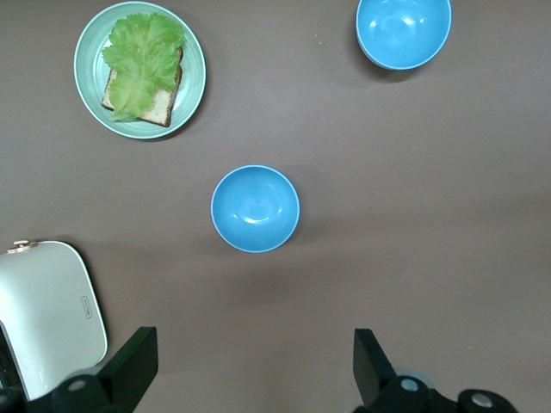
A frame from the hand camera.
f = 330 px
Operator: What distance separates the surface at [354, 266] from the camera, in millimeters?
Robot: I'd estimate 579 mm.
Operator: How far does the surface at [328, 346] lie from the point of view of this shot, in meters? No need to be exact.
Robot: Approximately 0.60 m.
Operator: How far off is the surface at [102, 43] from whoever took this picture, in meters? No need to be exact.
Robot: Roughly 0.52 m from the viewpoint.
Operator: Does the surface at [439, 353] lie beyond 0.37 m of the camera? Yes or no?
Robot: Yes.
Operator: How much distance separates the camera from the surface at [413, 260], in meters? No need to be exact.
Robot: I'd estimate 0.58 m.
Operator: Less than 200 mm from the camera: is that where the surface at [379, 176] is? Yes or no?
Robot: No.
